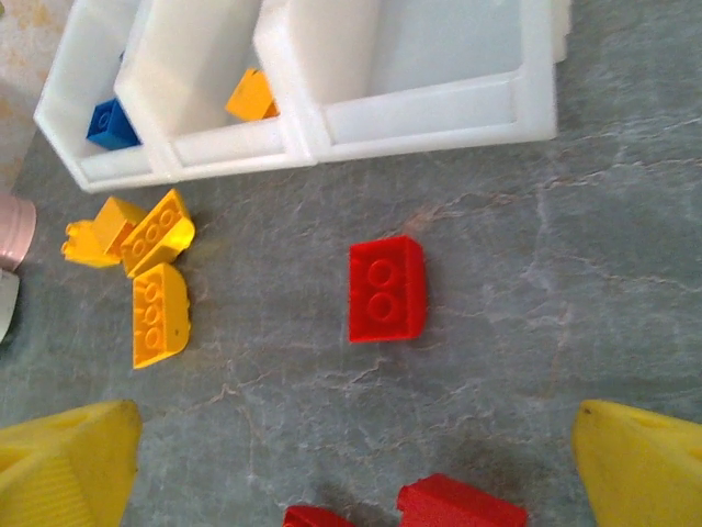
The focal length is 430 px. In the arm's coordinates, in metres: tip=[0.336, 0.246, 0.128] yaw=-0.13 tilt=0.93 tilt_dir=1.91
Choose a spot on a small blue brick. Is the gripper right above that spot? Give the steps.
Small blue brick: at (111, 131)
Spot straight below the gripper: (490, 417)
Gap right in the picture ≈ -0.257 m
Gap up in the picture ≈ 0.208 m
Picture right, in the arm's axes = (cos(yaw), sin(yaw)) = (cos(-0.13), sin(-0.13)) = (0.992, -0.130)
Picture up, in the arm's axes = (-sin(yaw), cos(yaw)) = (0.130, 0.992)
Move = gap right × picture right + gap up × picture up = -0.257 × (0.992, -0.130) + 0.208 × (0.130, 0.992) = (-0.228, 0.240) m
Target = tip + move = (0.336, 0.246) + (-0.228, 0.240) = (0.108, 0.486) m
Distance to move = √((-0.228)² + 0.240²) = 0.331 m
Lined up (within 0.02 m)? 0.331 ≥ 0.02, so no
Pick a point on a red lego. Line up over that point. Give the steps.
Red lego: at (386, 268)
Spot straight below the gripper: (490, 417)
Gap right in the picture ≈ -0.036 m
Gap up in the picture ≈ 0.067 m
Picture right, in the arm's axes = (cos(yaw), sin(yaw)) = (cos(-0.13), sin(-0.13)) = (0.992, -0.130)
Picture up, in the arm's axes = (-sin(yaw), cos(yaw)) = (0.130, 0.992)
Move = gap right × picture right + gap up × picture up = -0.036 × (0.992, -0.130) + 0.067 × (0.130, 0.992) = (-0.027, 0.071) m
Target = tip + move = (0.336, 0.246) + (-0.027, 0.071) = (0.309, 0.317) m
Distance to move = √((-0.027)² + 0.071²) = 0.076 m
Lined up before moving (within 0.02 m)? 0.076 ≥ 0.02, so no
